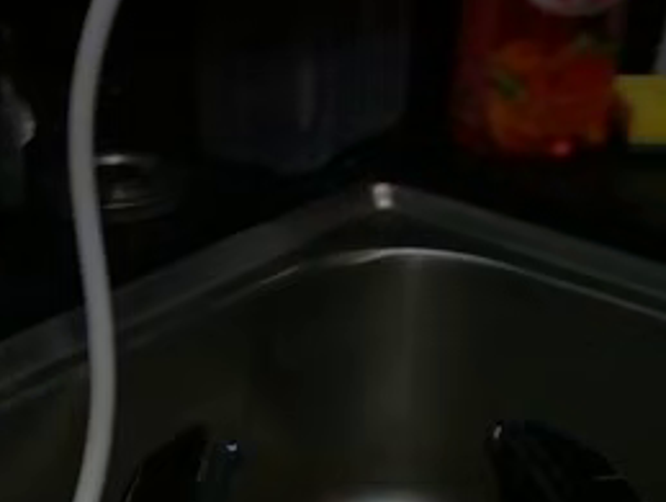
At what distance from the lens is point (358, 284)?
58.3 cm

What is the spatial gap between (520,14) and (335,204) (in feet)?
0.486

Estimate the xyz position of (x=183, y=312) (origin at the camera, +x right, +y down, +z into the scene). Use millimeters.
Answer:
(-73, 31, 510)

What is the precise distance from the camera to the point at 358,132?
0.646m

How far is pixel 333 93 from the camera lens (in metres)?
0.607

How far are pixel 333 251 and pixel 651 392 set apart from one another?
0.600 ft

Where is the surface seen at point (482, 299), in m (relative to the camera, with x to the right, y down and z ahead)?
(0.082, 0.028, 0.587)

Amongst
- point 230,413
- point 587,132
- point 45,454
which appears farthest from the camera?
point 587,132

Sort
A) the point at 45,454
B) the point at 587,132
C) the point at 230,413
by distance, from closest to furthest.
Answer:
1. the point at 45,454
2. the point at 230,413
3. the point at 587,132

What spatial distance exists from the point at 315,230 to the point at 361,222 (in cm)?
3.6

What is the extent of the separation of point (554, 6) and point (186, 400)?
302mm

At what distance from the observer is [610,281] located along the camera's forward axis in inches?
22.02

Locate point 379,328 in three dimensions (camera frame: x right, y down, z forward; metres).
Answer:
(0.026, 0.044, 0.593)

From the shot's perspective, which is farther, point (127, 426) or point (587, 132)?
point (587, 132)

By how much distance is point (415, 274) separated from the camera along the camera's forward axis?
0.591 m

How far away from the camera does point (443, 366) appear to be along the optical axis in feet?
1.968

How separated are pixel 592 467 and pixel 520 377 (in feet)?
1.644

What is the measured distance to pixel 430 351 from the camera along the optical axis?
1.965 feet

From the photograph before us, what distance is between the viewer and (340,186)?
0.616m

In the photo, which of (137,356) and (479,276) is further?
(479,276)

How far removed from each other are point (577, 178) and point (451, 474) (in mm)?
188

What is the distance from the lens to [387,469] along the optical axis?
625mm

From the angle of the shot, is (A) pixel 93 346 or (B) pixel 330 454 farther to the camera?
(B) pixel 330 454
